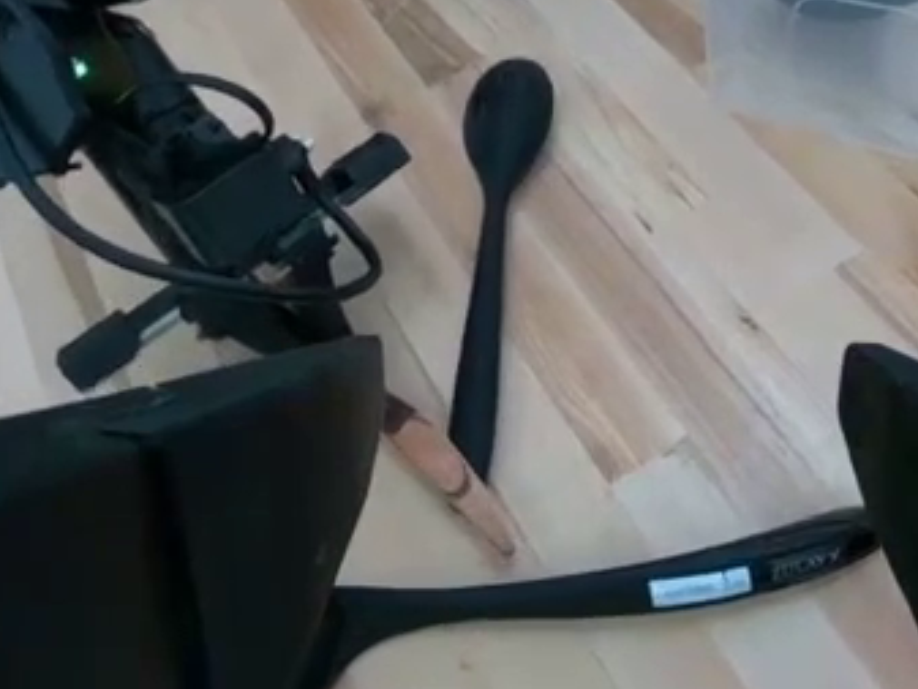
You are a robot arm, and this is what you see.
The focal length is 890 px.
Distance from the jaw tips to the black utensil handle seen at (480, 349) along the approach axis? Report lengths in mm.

about 296 mm

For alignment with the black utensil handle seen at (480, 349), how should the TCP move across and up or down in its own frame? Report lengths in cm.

left 3.6 cm / down 15.5 cm

